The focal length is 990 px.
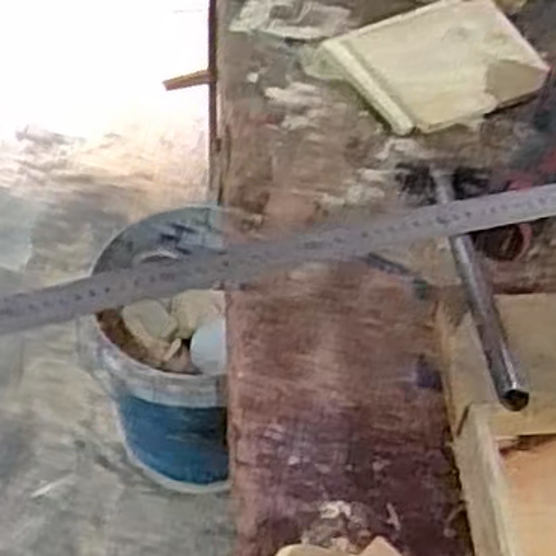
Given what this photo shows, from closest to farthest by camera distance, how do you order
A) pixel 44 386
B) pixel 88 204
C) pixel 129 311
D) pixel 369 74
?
pixel 369 74 → pixel 129 311 → pixel 44 386 → pixel 88 204

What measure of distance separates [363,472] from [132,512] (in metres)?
0.83

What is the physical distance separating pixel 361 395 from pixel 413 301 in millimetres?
84

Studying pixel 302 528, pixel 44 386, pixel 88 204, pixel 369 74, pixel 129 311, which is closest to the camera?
pixel 302 528

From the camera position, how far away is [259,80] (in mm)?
836

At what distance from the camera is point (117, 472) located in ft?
4.63

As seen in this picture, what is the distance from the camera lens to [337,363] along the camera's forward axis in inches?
26.14

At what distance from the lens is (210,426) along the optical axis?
122.8 cm

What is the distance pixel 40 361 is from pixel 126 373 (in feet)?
1.23

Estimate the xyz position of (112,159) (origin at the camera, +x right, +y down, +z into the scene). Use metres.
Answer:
(-0.297, -0.213, 1.762)

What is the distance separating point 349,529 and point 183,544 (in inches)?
31.78

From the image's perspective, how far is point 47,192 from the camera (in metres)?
1.71

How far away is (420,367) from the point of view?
2.163ft

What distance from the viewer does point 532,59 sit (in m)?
0.81

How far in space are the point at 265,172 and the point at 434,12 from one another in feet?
0.70

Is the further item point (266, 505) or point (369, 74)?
point (369, 74)

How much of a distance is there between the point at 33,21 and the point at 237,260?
1.48 meters

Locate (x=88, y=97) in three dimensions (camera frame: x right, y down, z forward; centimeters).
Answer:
(-35.7, -34.0, 185.0)

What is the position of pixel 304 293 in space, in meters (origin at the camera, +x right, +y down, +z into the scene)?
(0.018, 0.011, 0.698)

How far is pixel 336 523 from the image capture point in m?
0.59

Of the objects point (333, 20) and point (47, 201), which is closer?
point (333, 20)

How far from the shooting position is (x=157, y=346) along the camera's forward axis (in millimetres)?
1299
